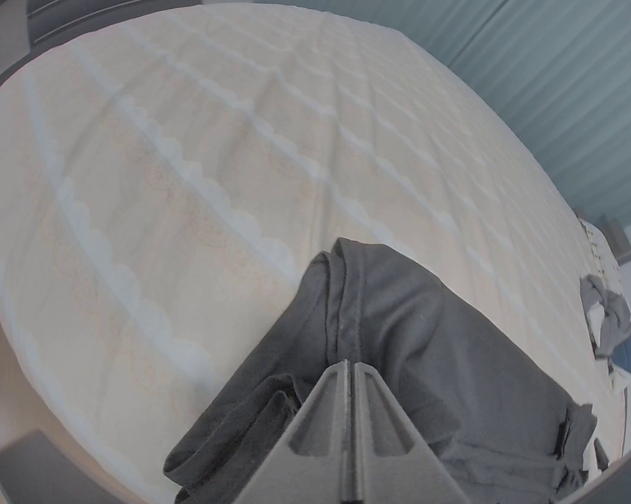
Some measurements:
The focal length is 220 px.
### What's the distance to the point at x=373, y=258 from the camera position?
6 in

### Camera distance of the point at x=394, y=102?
12 in

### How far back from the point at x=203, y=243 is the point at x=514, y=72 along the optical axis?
23 in

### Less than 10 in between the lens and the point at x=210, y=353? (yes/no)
yes

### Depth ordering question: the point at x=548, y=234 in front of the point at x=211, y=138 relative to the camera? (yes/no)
no

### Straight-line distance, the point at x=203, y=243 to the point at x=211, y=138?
4 in

